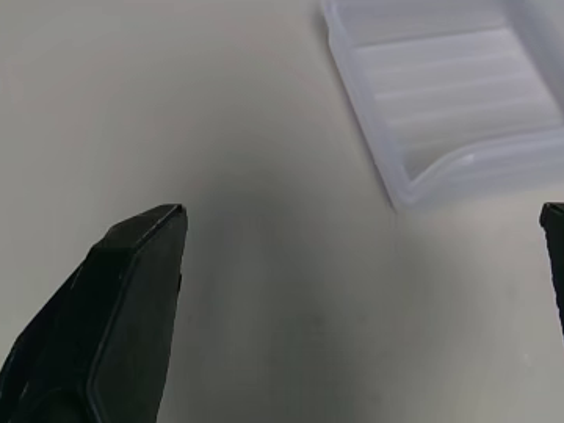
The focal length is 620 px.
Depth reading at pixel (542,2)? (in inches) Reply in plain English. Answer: The camera depth at pixel (542,2) is 10.7 in.
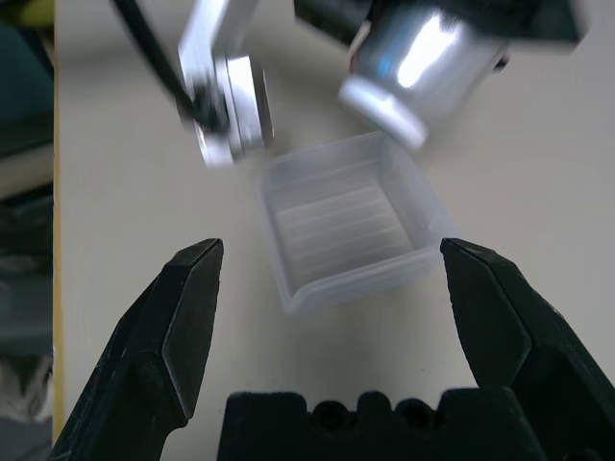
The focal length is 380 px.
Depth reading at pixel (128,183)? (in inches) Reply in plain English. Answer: The camera depth at pixel (128,183) is 12.0 in.
